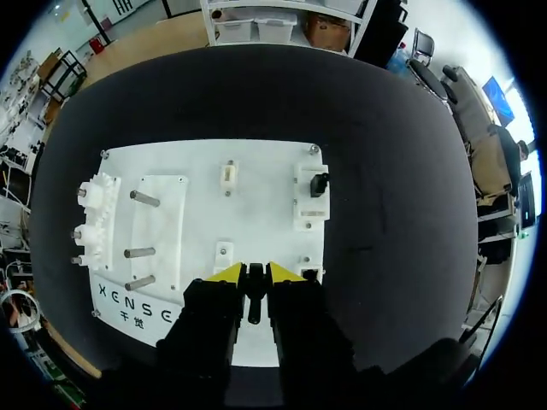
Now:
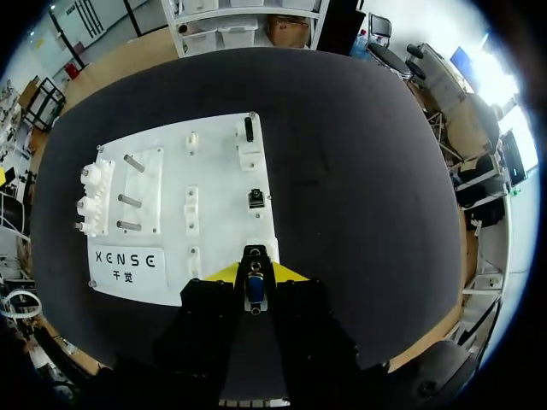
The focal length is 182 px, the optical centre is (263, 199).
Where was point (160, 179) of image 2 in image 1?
[181, 223]
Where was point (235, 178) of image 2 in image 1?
[284, 239]
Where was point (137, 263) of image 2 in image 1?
[149, 313]
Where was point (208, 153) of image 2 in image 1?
[251, 197]
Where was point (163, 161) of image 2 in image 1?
[186, 196]
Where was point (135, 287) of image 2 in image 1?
[147, 334]
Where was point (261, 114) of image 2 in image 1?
[322, 149]
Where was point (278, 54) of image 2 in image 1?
[336, 64]
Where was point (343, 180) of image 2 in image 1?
[396, 246]
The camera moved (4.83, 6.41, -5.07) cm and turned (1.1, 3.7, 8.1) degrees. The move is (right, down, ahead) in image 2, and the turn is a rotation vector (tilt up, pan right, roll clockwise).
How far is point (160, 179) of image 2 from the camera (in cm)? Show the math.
Match in image 1: (181, 223)
Lens distortion: too large to triangulate
Estimated depth ≈ 20.9 cm
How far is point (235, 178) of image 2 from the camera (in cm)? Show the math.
Match in image 1: (284, 239)
Lens distortion: small
Without the rotation = (284, 239) rotated by (-1.1, -3.7, -8.1) degrees = (278, 240)
Shift in y = 240 - 178 = 62 px
Pixels from centre = 240 - 199 = 41 px
Depth = (focal length × move down - pixels from centre × move ahead) / shift = (182 × 6.41 - 41 × (-5.07)) / 62 = (1166.62 - (-207.87)) / 62 = 1374.49 / 62 = 22.2 cm
